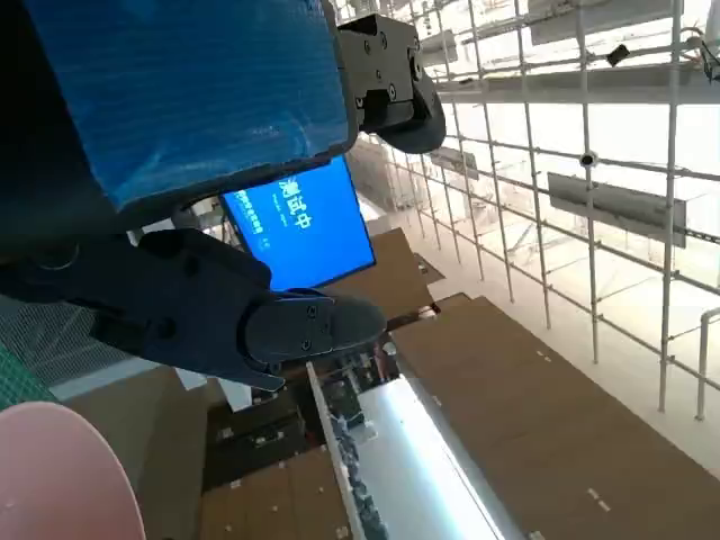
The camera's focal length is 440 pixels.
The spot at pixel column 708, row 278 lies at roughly two hundred sixty-four centimetres from the camera.
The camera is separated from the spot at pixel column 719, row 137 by two hundred thirty-two centimetres.
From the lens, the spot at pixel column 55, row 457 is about thirty-two centimetres away.
